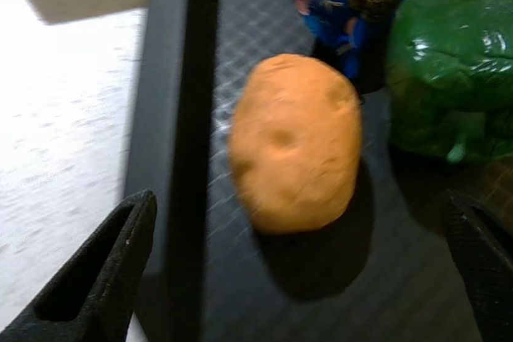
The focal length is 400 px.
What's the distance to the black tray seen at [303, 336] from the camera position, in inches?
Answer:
7.5 in
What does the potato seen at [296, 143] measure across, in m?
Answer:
0.059 m
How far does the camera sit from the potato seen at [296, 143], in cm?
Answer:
16.3 cm
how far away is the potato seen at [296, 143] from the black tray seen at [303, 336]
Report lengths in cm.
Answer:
9.2 cm
